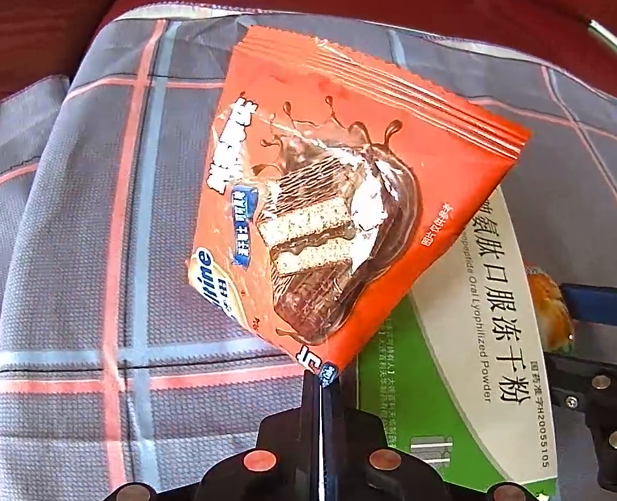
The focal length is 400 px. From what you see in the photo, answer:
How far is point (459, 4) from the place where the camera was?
53.4 centimetres

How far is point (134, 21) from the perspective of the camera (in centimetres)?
23.5

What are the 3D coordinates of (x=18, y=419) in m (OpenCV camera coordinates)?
(-0.107, 0.059, 0.110)

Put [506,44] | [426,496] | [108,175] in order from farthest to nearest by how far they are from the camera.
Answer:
[506,44]
[108,175]
[426,496]

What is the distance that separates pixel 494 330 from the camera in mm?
125

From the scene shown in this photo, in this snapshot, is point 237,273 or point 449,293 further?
point 449,293

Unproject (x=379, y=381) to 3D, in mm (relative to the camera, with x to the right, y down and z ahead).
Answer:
(21, 38, 111)

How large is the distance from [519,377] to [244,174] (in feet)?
0.351

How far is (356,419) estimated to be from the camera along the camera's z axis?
0.092 m

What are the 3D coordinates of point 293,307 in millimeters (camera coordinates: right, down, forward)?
(-4, 14, 97)

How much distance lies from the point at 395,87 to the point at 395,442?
0.091 meters

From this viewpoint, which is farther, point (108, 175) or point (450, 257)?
point (108, 175)

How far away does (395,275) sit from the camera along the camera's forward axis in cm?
8.6

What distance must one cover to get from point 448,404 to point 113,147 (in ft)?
0.601

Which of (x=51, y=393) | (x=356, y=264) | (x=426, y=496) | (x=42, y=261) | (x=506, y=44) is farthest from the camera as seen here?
(x=506, y=44)

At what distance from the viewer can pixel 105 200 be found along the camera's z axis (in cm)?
16.3

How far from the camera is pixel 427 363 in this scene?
0.116 m

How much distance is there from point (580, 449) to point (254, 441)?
151mm

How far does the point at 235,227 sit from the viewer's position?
3.99 inches

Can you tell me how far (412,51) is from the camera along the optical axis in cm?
26.9

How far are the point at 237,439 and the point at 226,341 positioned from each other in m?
0.036

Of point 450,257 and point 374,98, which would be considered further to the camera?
point 450,257

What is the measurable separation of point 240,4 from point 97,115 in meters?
0.272
